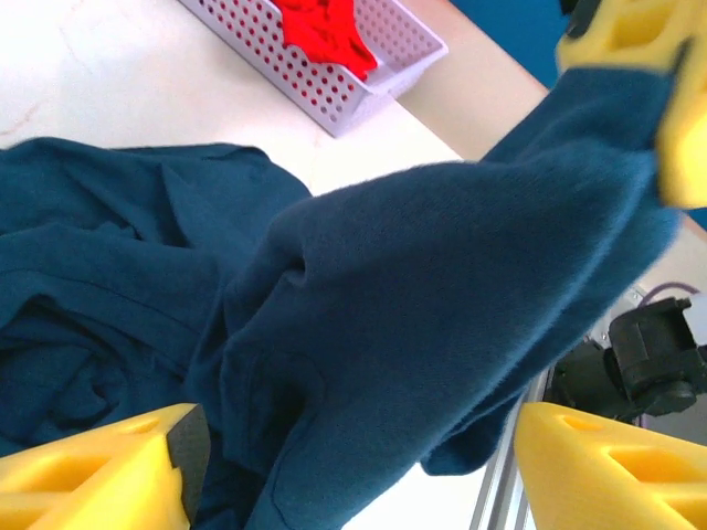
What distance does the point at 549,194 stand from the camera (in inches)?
2.83

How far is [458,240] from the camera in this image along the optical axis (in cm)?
8.6

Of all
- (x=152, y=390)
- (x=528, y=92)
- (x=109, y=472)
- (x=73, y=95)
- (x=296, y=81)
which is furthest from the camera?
(x=528, y=92)

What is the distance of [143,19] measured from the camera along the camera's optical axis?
18.47 inches

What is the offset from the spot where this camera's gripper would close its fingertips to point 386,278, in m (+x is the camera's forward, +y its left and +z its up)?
(0.011, -0.006, 0.031)

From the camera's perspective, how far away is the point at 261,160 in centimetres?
42.0

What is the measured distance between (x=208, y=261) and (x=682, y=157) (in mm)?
272

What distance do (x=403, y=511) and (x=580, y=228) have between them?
1.024 ft

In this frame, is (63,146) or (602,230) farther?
(63,146)

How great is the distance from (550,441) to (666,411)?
1.286 feet

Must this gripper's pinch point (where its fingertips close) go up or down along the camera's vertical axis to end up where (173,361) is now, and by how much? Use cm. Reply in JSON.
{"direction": "down", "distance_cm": 2.7}

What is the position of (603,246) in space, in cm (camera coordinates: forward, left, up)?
(7.2, -4.1, 0.3)

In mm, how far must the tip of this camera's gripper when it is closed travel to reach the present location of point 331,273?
40

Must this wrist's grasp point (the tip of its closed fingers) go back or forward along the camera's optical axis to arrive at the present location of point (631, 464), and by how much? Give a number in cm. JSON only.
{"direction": "back", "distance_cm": 2.2}

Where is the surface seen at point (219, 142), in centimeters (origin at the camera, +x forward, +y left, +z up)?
(41.5, 12.9, 11.6)

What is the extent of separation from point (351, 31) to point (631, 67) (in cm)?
65.2

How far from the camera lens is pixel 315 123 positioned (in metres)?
0.52

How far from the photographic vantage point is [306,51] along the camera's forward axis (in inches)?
16.84

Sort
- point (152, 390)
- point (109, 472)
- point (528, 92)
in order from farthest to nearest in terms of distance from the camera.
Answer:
1. point (528, 92)
2. point (152, 390)
3. point (109, 472)

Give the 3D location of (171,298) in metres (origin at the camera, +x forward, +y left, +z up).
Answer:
(0.280, 0.118, -0.022)

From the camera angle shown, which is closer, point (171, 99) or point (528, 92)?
point (171, 99)

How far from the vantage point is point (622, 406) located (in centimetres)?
41.1

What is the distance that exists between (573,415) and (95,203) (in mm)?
332

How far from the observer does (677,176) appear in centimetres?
6.9

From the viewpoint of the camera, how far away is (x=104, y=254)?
26.6 cm

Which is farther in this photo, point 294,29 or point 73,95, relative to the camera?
point 294,29

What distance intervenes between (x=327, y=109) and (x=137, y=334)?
33.6 centimetres
